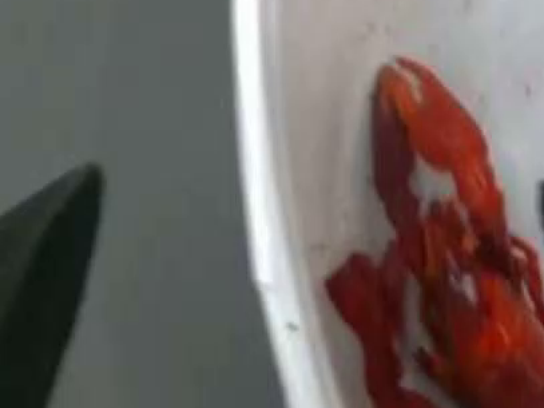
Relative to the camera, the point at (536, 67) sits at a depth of 19.0 cm.
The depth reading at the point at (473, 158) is 15.9 cm.
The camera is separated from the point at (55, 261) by 10.0 cm.
